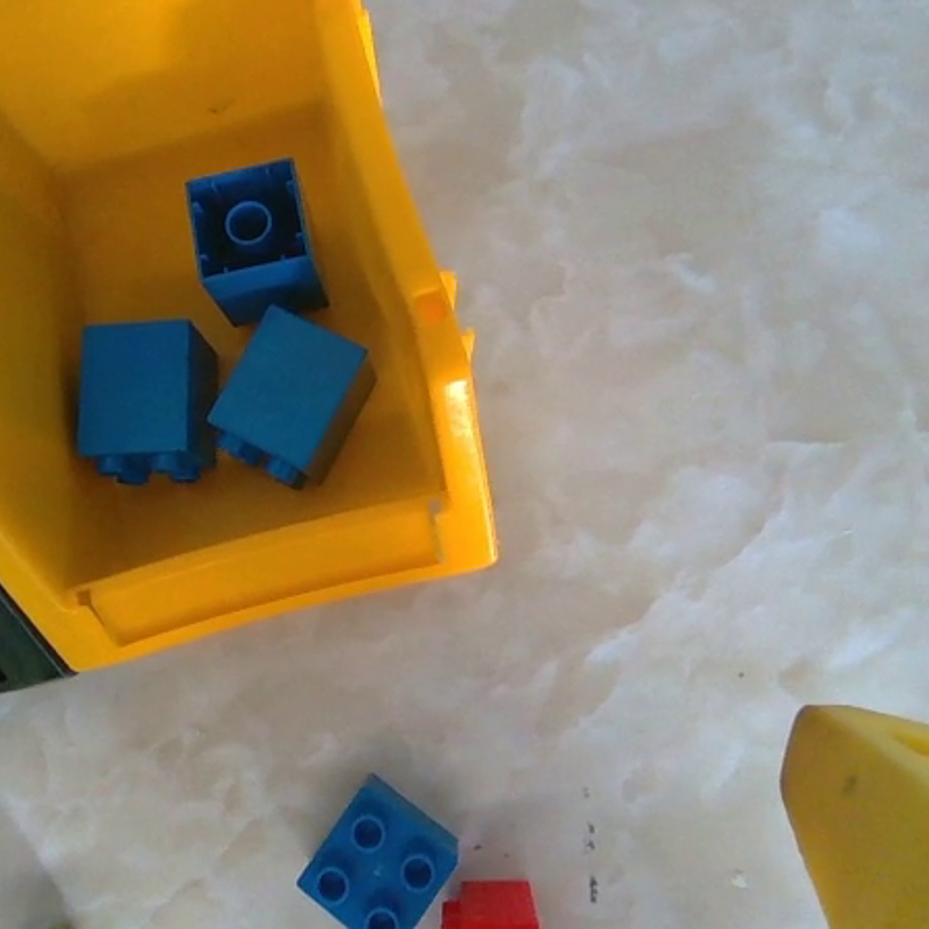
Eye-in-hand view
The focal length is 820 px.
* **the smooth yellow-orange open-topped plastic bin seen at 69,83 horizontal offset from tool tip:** left: 3.6 inches
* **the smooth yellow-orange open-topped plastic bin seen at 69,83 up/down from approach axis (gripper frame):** up: 2.5 inches
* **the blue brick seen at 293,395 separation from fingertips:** 5.6 inches
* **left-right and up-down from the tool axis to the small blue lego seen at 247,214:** left: 1.5 inches; up: 1.2 inches
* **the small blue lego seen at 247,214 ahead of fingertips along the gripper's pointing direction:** 6.5 inches
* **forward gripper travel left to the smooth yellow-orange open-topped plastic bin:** 7.7 inches
